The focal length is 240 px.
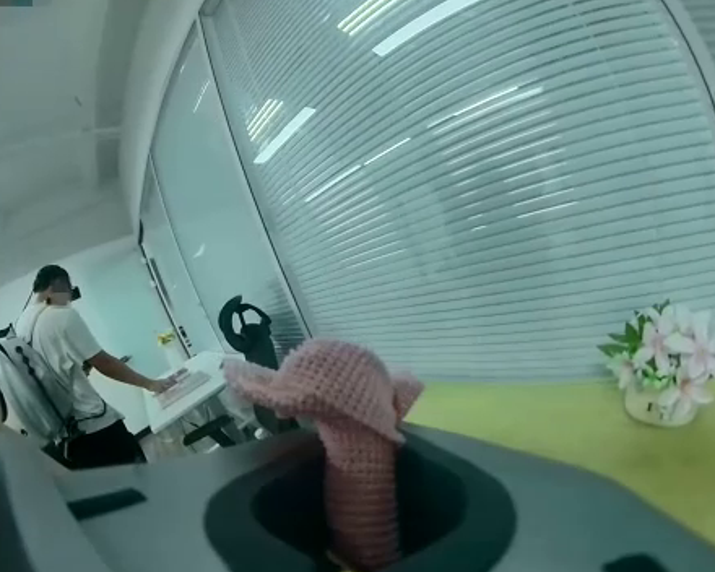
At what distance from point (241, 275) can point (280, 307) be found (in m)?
0.266

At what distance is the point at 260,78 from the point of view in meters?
0.577

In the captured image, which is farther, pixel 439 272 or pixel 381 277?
pixel 381 277

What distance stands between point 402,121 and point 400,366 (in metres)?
0.577

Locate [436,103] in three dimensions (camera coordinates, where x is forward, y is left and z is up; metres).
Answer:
(0.368, -0.136, 0.325)

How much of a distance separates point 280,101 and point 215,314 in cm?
126.1

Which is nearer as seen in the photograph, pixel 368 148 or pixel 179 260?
pixel 368 148

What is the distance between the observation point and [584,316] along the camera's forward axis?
0.327 metres

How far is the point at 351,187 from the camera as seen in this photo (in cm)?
53.9

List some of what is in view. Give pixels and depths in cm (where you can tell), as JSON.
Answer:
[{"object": "cloth", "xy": [351, 433], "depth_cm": 7.6}, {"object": "person", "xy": [67, 361]}]

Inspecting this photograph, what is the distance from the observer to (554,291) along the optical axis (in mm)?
353

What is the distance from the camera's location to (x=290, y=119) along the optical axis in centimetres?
56.9

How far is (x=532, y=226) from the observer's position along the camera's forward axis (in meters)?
0.349

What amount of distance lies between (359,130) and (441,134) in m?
0.179

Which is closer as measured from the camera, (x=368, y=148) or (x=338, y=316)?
(x=368, y=148)

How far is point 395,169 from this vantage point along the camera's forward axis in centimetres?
46.2

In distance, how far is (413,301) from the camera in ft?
1.786

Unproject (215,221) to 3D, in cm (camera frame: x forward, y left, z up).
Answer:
(98.3, 62.2, 28.5)
